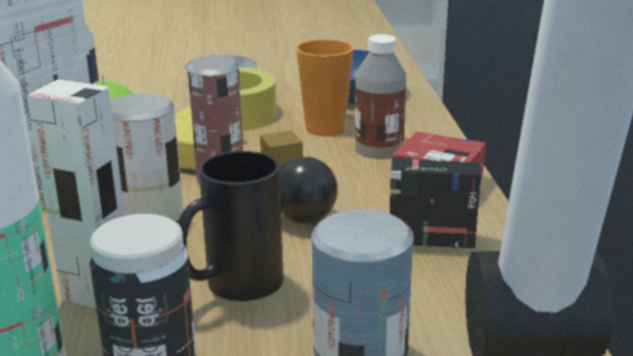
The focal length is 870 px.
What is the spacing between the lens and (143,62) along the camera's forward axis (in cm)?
134.6

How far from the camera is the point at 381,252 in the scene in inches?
23.69

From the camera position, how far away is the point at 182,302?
63.0 centimetres

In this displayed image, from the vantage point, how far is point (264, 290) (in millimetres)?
748

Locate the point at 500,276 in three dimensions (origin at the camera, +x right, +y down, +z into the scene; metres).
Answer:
(0.106, 0.057, 0.497)

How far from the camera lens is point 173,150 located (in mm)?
843

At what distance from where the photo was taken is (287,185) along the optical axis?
0.837 meters

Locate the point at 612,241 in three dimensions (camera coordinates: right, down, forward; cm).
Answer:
(74.5, 16.0, 215.7)

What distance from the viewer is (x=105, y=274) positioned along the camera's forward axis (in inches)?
23.91

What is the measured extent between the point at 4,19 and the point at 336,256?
417 mm

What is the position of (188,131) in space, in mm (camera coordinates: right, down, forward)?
(-144, -53, 990)

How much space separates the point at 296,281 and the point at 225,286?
2.62 inches

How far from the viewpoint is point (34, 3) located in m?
0.838

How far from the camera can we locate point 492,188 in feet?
3.085
